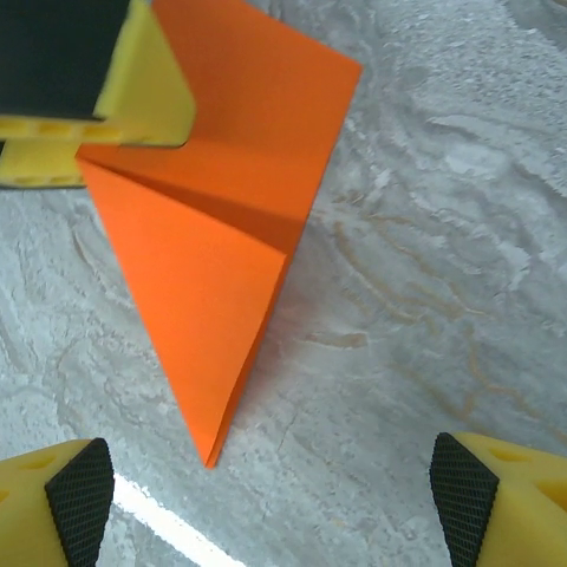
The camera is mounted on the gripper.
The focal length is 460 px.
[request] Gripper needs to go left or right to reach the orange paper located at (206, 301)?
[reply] left
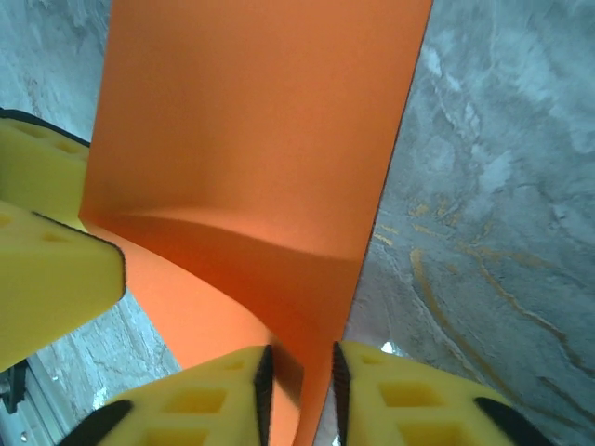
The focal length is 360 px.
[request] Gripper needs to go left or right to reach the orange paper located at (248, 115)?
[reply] left
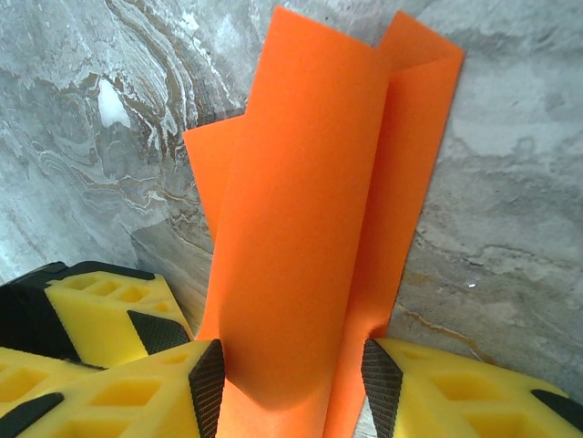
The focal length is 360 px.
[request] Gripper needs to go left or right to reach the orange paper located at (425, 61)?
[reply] right
